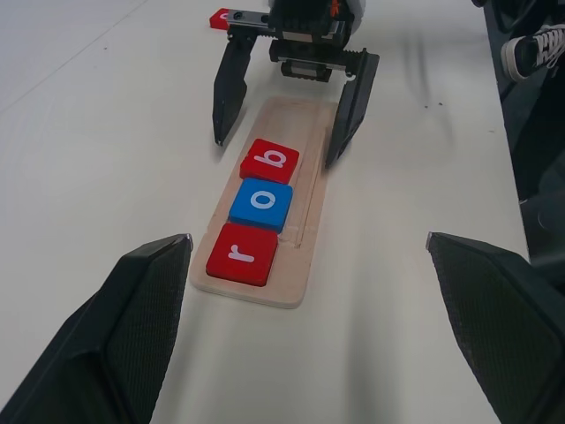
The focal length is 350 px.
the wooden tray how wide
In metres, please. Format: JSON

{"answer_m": 0.059}

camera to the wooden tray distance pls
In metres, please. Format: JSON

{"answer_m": 0.253}

